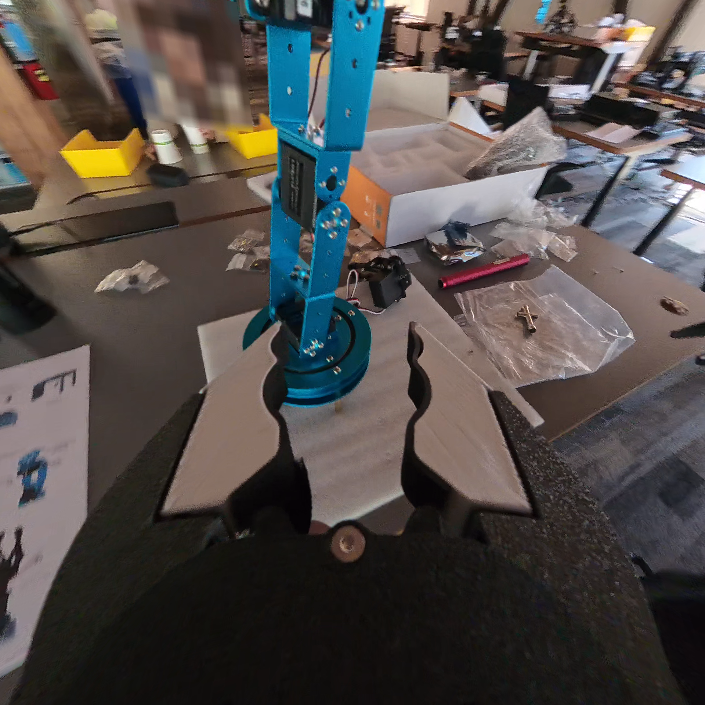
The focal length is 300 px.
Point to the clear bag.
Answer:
[541, 332]

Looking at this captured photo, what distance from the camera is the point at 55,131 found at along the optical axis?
6.055 ft

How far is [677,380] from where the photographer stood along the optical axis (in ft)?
5.432

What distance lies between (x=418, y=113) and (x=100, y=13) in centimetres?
496.8

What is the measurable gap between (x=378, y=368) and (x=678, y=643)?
45.1 cm

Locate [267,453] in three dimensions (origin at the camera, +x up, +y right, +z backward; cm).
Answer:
(-2.4, -2.1, -7.2)

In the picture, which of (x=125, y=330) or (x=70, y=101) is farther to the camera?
(x=70, y=101)

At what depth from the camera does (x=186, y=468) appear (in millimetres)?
68

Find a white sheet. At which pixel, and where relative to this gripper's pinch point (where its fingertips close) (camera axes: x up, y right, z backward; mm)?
(343, 450), offset (-109, -9, -133)

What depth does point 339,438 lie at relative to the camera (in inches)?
11.50

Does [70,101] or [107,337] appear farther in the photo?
[70,101]

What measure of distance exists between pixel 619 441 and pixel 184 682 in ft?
6.386

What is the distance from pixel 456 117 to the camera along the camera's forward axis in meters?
2.581

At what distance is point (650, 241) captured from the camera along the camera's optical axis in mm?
2055

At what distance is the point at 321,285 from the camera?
20.8cm

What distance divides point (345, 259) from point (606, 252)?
45.4 cm

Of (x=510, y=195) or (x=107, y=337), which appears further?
(x=510, y=195)

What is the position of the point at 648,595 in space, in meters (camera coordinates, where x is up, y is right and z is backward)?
(-0.325, 0.396, -0.396)

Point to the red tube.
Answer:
(484,271)

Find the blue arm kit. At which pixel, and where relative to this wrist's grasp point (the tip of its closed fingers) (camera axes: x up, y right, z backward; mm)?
(309, 213), offset (69, -26, -26)

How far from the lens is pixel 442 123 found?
0.679m
